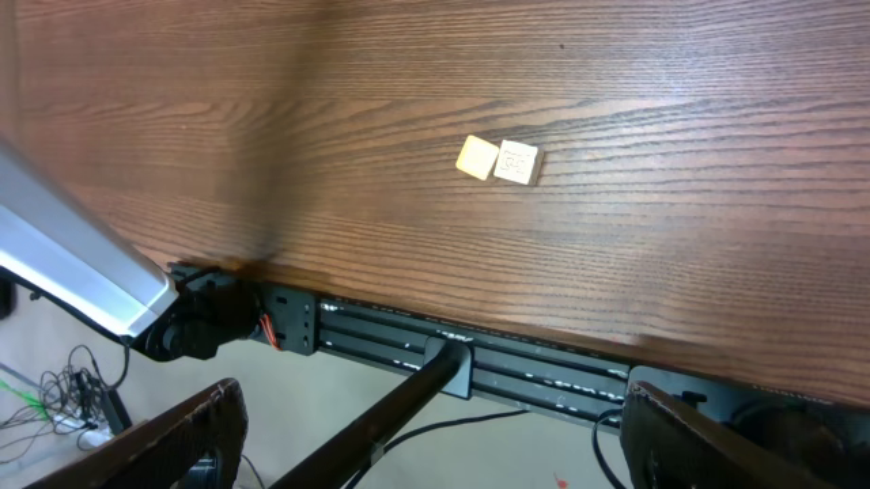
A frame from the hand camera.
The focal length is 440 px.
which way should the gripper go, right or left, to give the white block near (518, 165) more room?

left

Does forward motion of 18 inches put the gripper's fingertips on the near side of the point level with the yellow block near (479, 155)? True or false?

false

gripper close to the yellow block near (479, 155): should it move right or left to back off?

left

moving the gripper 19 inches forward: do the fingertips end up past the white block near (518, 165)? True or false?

true

